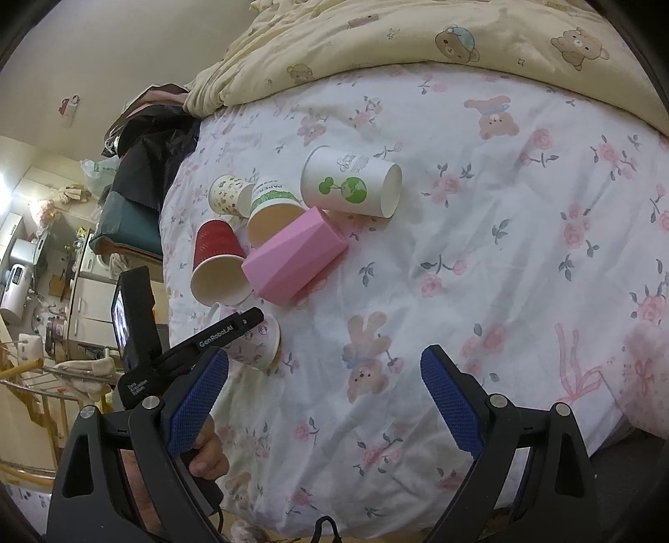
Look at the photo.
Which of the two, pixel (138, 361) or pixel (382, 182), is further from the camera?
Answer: Pixel (382, 182)
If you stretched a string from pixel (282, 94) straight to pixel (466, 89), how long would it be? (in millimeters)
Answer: Approximately 388 millimetres
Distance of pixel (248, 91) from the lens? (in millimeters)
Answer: Approximately 466 millimetres
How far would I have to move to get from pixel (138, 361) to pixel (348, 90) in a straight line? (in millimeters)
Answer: Approximately 406 millimetres
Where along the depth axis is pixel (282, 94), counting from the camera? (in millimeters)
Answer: Approximately 434 millimetres
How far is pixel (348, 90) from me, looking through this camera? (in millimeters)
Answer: Approximately 301 millimetres
